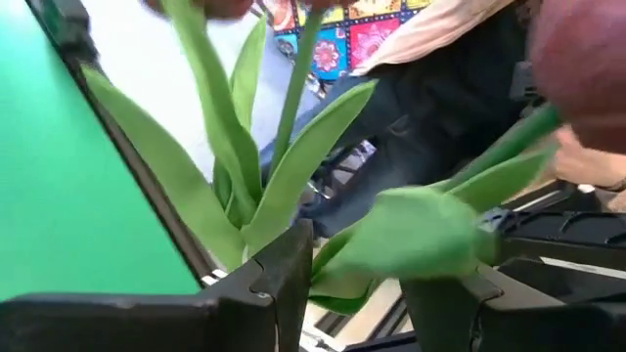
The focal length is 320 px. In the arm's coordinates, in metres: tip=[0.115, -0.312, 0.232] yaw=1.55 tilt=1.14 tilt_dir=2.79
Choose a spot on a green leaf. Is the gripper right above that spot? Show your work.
Green leaf: pixel (411, 240)
Where the gripper would land: (164, 350)
Gap right in the picture ≈ -0.009 m, ignoring height (the point only appears right of the landing spot because of the viewpoint)
Gap up in the picture ≈ -0.020 m, ignoring height (the point only appears above the landing spot because of the viewpoint)
Picture right, in the arm's axes = (cos(yaw), sin(yaw)) = (cos(1.55), sin(1.55)) = (0.021, 1.000)
Picture up, in the arm's axes = (-sin(yaw), cos(yaw)) = (-1.000, 0.021)
Move = gap right × picture right + gap up × picture up = -0.009 × (0.021, 1.000) + (-0.020) × (-1.000, 0.021) = (0.020, -0.009) m
Goal = tip + move = (0.115, -0.312) + (0.020, -0.009) = (0.135, -0.321) m
Distance to move = √(0.020² + (-0.009)²) = 0.022 m
Lined up (within 0.02 m)? 0.022 ≥ 0.02, so no
